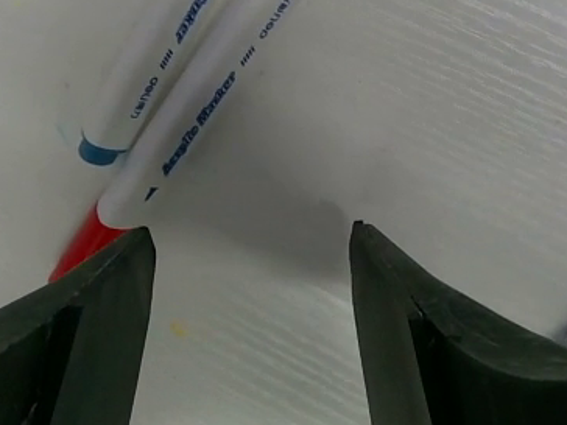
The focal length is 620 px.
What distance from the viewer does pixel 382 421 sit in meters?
0.117

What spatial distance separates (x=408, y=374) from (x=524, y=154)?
7.8 cm

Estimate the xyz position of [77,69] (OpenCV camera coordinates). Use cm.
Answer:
(-5.4, -3.7, 15.7)

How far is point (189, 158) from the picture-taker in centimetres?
16.1

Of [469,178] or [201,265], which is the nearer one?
[469,178]

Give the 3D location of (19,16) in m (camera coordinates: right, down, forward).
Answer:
(-0.069, -0.051, 0.154)

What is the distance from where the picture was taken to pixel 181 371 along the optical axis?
7.27 inches

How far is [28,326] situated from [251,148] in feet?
0.269

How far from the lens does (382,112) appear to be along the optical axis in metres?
0.149

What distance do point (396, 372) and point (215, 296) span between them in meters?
0.082

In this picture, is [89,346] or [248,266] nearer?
[89,346]

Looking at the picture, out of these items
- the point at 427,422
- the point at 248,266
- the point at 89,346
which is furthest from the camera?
the point at 248,266

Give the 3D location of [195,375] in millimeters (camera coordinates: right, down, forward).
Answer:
(-26, 48, 185)

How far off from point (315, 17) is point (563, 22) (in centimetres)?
5.6

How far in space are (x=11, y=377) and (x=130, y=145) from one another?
0.314ft

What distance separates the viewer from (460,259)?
0.522 feet

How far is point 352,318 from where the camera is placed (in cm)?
17.0

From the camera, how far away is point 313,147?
0.507 feet

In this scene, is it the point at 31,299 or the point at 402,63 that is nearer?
the point at 31,299

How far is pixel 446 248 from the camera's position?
0.520 ft

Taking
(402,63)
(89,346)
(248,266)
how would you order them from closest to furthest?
(89,346)
(402,63)
(248,266)

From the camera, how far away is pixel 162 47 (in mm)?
147

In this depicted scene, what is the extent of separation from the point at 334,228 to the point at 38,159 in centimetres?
8.3
